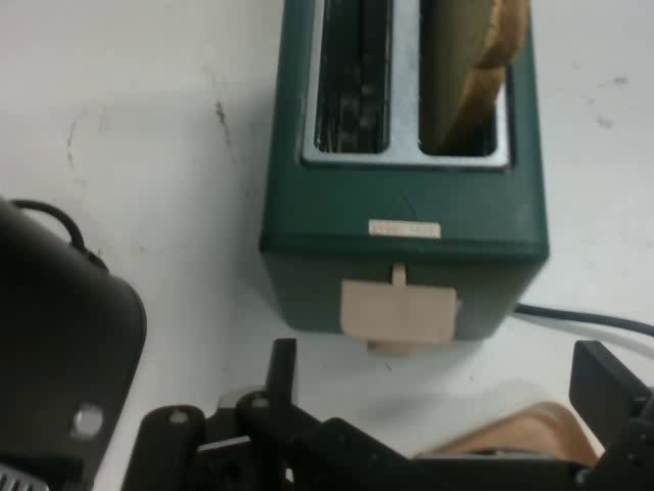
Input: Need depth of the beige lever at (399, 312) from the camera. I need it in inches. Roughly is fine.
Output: 11 in
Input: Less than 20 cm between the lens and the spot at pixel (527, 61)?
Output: no
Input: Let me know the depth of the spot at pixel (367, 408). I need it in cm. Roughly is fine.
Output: 40 cm
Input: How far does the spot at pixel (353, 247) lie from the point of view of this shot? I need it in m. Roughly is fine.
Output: 0.27 m
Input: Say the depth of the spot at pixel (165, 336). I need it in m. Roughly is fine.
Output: 0.42 m
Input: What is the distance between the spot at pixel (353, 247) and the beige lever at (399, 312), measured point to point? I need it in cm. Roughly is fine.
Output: 4 cm
